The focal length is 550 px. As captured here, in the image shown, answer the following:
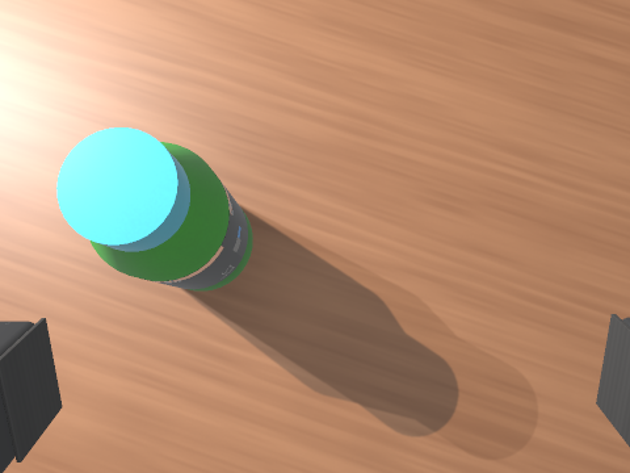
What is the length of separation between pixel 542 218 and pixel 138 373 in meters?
0.179

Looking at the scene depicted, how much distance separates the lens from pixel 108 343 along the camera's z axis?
0.741 ft

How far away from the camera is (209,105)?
0.789ft

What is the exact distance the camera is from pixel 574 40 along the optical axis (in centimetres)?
24.2

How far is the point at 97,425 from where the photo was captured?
8.70 inches

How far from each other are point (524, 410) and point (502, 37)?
0.523ft

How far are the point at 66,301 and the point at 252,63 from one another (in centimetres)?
12.8

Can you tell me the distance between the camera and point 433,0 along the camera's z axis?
0.246m

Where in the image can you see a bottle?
[154, 210]

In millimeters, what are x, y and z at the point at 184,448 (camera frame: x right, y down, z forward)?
(-52, 84, 219)

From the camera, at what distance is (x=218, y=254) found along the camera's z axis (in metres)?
0.177

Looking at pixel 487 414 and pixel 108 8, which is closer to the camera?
pixel 487 414

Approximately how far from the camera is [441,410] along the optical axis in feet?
0.718

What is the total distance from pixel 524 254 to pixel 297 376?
106 millimetres

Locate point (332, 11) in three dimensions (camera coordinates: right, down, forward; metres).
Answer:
(0.008, -0.101, 0.246)

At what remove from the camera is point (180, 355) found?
22.4cm
